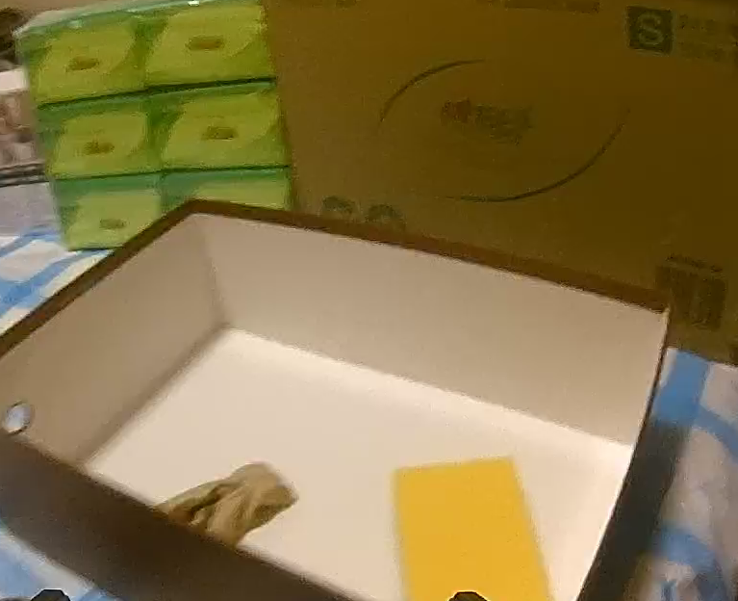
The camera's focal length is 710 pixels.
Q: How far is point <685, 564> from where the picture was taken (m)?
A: about 0.359 meters
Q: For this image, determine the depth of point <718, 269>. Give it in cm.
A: about 47.2 centimeters
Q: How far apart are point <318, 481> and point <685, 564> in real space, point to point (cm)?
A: about 22.7 centimeters
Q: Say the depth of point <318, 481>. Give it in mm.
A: about 434 millimeters
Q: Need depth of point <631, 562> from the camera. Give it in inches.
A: about 14.2 inches
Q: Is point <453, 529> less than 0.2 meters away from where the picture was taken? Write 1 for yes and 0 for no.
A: 0
